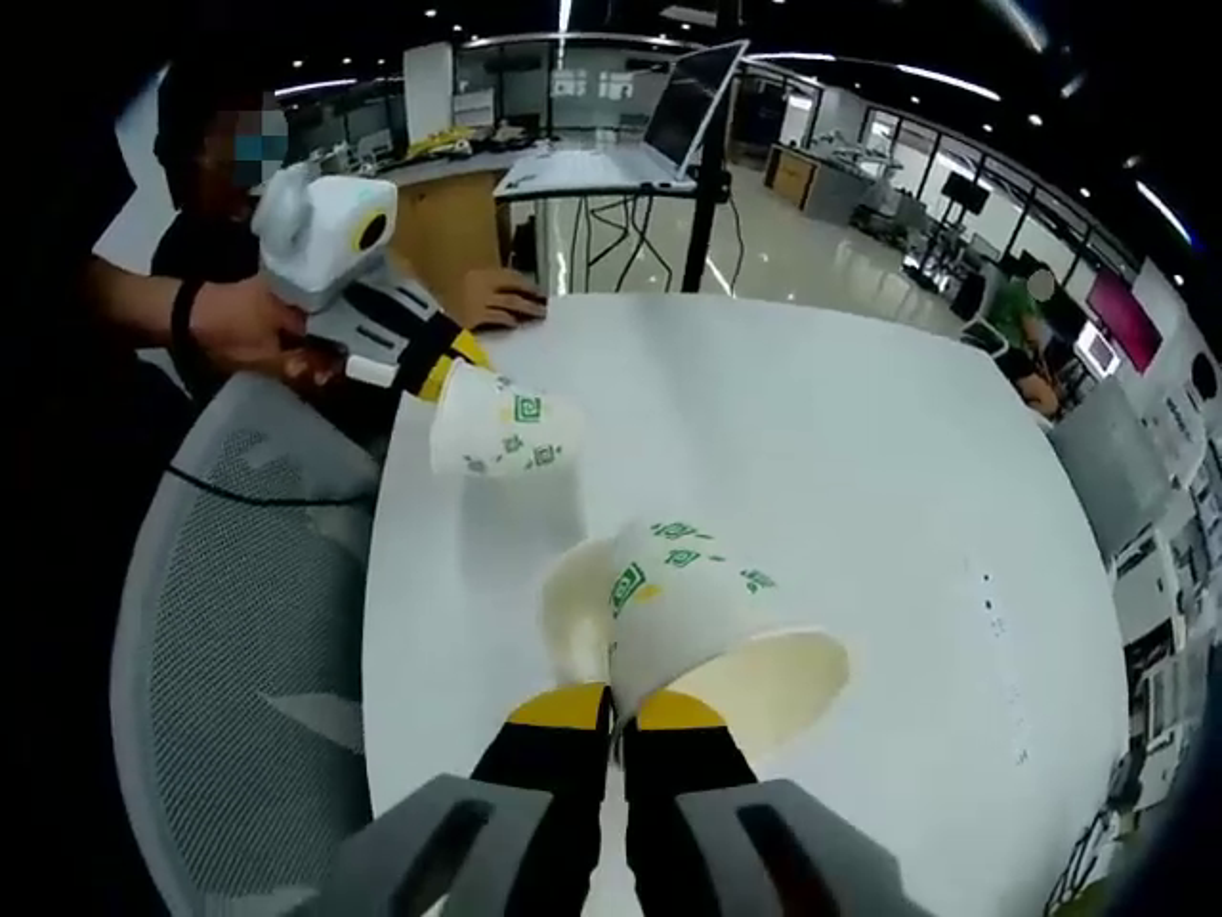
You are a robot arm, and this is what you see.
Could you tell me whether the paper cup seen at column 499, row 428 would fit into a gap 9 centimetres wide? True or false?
true

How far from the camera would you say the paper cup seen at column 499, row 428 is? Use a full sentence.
From the viewpoint of this photo, the paper cup seen at column 499, row 428 is 20.5 centimetres away.

